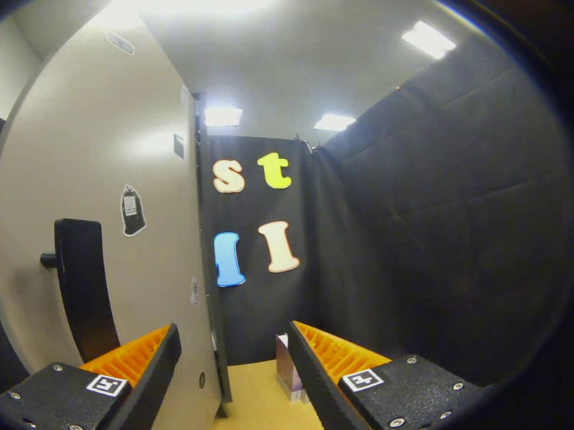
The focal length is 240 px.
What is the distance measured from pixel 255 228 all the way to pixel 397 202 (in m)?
0.69

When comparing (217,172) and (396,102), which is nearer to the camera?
(396,102)

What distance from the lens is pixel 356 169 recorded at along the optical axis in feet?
3.69

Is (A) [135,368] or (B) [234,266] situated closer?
(A) [135,368]

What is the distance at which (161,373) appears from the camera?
0.257ft

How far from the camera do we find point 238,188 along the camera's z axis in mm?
1213

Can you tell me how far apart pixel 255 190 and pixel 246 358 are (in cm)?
97.7

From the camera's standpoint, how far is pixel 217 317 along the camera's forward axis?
371mm

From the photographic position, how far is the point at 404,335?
2.452 feet

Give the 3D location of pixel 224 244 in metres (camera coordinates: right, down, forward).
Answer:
(-0.286, 0.156, 1.016)

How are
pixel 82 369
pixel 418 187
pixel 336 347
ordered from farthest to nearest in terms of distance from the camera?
pixel 418 187
pixel 336 347
pixel 82 369

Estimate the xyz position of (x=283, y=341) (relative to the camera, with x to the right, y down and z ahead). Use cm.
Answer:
(1.3, 39.1, 54.3)

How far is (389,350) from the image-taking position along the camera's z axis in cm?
76.1

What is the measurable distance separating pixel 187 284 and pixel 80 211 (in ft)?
0.72

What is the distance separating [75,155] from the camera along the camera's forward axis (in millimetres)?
98

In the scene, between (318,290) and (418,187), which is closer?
(418,187)

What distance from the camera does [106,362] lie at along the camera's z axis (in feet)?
0.20

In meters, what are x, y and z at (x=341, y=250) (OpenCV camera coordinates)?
(0.278, 0.193, 1.104)

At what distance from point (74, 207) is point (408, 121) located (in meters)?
1.09

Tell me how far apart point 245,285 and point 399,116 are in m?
1.12

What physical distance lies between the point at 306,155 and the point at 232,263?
3.107 ft

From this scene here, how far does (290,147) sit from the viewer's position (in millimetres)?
1516

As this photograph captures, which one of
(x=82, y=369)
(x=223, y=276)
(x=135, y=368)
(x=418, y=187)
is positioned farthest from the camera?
(x=223, y=276)
